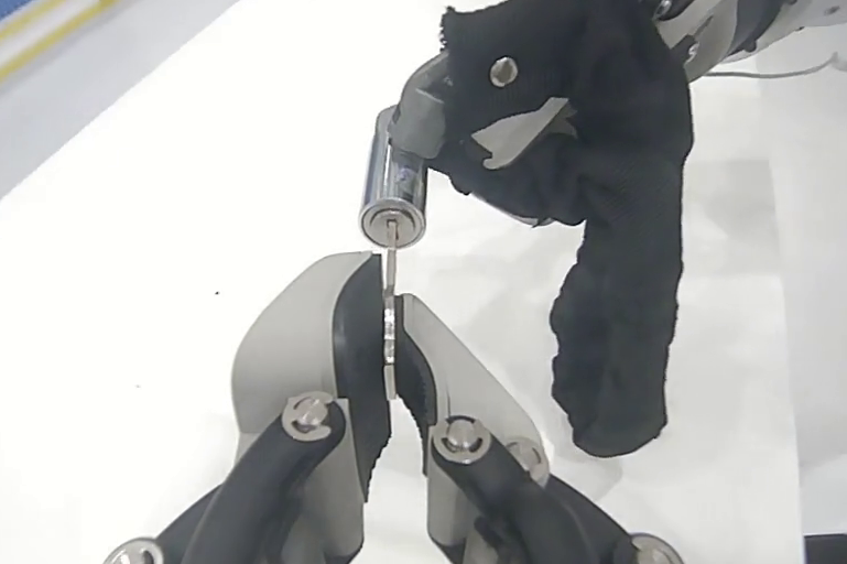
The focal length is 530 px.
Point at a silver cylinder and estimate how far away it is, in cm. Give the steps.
Pixel: (395, 182)
Endpoints: (366, 177), (425, 177)
Apparent span = 425 - 366 = 59 px
Real span ~ 1.6 cm
Depth = focal length * real span / apparent span = 530 * 1.6 / 59 = 14.4 cm
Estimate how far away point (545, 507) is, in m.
0.076
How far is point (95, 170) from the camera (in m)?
0.449
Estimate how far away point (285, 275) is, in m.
0.363
